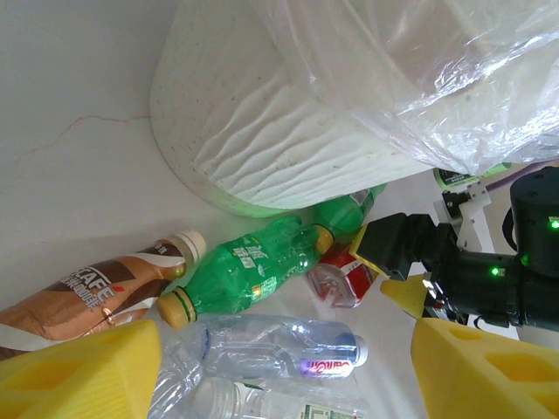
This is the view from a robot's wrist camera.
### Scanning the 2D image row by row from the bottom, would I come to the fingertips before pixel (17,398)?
no

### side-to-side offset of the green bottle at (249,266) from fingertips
2.9 cm to the left

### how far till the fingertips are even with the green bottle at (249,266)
about 17.2 cm

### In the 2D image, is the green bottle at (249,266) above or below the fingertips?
above

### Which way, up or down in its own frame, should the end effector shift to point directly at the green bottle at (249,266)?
down

